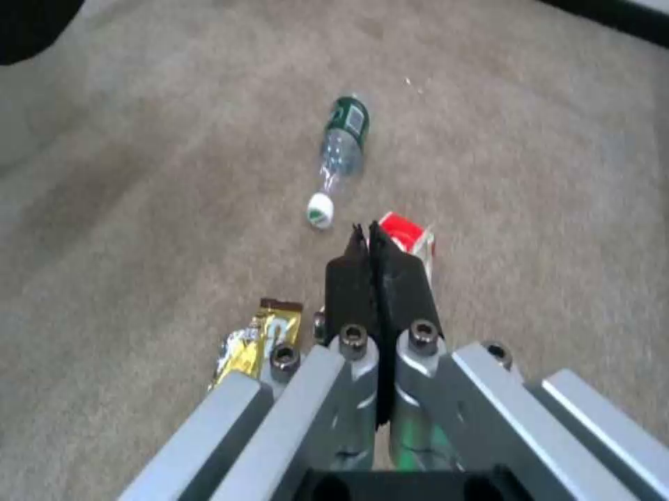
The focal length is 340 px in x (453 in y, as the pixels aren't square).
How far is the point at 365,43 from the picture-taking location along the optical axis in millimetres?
677

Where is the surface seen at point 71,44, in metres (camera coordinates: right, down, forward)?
(-0.458, -0.269, 0.583)

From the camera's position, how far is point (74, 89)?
0.528 metres

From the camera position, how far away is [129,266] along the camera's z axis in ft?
1.269

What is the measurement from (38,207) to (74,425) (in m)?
0.234

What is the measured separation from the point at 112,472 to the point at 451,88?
2.115ft

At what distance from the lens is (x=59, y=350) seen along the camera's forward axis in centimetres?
33.5

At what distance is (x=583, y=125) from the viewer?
0.604 metres

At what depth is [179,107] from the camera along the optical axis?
529 mm

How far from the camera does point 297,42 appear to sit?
654 millimetres

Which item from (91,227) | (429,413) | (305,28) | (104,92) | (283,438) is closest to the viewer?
(283,438)

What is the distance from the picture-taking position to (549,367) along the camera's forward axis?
1.220 feet

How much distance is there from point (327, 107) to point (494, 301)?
344 millimetres

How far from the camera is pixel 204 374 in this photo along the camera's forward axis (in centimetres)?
33.6

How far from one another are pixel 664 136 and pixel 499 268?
0.458 metres

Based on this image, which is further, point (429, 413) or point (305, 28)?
point (305, 28)

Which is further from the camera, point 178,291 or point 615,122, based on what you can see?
point 615,122

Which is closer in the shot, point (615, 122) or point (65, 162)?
point (65, 162)

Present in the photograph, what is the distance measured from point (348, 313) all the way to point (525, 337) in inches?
14.25

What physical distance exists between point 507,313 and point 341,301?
0.360 m

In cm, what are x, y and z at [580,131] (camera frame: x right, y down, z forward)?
(43.7, -15.9, 59.3)

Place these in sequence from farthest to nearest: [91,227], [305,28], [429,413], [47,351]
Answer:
[305,28] → [91,227] → [47,351] → [429,413]

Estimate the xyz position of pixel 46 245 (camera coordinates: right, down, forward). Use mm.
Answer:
(-336, -4, 390)
